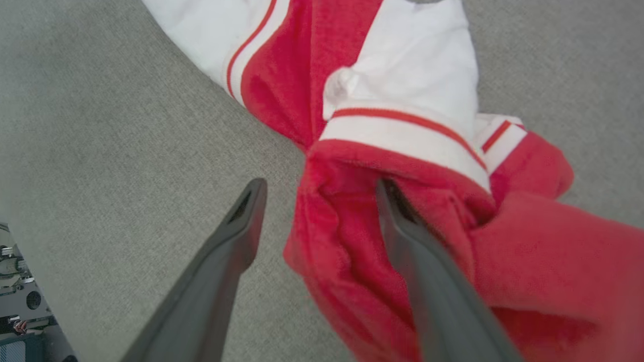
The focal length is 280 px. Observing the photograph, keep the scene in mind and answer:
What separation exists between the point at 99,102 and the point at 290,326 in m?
0.186

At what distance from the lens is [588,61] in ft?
0.550

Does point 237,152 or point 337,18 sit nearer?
point 337,18

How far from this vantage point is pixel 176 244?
0.161 metres

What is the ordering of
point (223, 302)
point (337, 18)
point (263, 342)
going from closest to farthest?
point (223, 302) → point (337, 18) → point (263, 342)

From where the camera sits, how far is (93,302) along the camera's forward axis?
0.548ft

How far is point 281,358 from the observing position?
0.149 metres

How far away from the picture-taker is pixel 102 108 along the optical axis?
6.87 inches

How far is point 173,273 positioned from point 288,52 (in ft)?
0.459

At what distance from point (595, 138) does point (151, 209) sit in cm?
26.6

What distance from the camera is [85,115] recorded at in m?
0.176

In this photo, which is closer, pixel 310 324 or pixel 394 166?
pixel 394 166

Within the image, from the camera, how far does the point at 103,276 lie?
0.167 metres

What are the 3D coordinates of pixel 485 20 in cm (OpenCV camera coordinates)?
(10.4, -10.2, 17.1)

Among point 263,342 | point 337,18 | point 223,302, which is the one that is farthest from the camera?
point 263,342

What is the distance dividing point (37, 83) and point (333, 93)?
8.70 inches

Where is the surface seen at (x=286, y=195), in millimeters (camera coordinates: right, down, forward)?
(-20, 8, 156)

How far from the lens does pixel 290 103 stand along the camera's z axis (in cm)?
13.2

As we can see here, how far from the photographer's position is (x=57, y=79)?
0.596 ft

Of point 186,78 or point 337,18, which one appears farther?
point 186,78

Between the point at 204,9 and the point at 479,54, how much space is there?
17.2 cm

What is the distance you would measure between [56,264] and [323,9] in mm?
226

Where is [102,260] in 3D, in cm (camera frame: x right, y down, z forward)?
(-13.6, 5.0, 16.8)
